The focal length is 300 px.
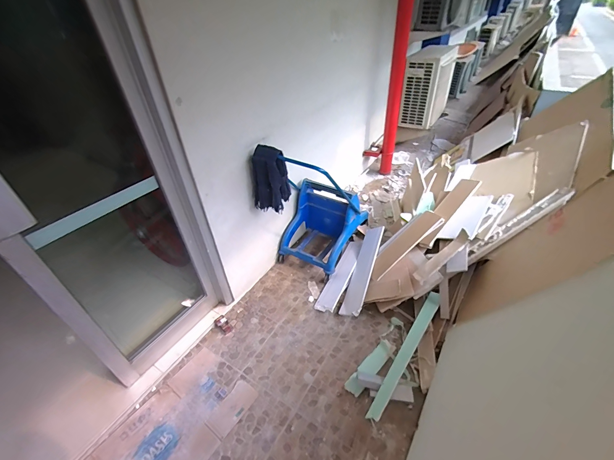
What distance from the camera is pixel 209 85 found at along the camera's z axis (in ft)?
4.343

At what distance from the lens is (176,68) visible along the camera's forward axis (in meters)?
1.160

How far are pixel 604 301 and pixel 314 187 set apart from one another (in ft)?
5.176

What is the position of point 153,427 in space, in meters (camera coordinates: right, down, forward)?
(-0.693, 0.895, 1.335)

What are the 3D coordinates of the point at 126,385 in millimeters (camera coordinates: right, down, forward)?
(-894, 768, 1461)

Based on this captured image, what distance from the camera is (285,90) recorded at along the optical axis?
1.806 meters

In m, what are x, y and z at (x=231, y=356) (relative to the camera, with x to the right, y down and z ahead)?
(-0.408, 0.686, 1.596)

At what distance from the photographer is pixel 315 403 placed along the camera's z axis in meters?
1.395

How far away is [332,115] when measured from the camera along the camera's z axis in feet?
7.690

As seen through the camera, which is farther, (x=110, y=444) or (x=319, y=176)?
(x=319, y=176)

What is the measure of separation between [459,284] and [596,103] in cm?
139.8

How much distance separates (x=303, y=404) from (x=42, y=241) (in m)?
1.237

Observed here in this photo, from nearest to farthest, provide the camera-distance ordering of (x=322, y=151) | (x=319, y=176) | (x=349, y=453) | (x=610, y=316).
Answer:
(x=610, y=316) < (x=349, y=453) < (x=319, y=176) < (x=322, y=151)

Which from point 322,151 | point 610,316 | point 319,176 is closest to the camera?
point 610,316

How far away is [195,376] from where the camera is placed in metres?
1.516

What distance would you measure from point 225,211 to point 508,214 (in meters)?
1.598

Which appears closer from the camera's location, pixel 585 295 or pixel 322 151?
pixel 585 295

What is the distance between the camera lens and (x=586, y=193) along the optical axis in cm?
118.3

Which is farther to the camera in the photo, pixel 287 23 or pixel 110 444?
pixel 287 23

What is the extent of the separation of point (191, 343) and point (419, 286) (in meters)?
1.325

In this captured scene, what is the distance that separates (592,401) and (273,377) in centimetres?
121.6

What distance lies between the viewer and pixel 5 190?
2.889 feet

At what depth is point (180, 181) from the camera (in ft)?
4.379
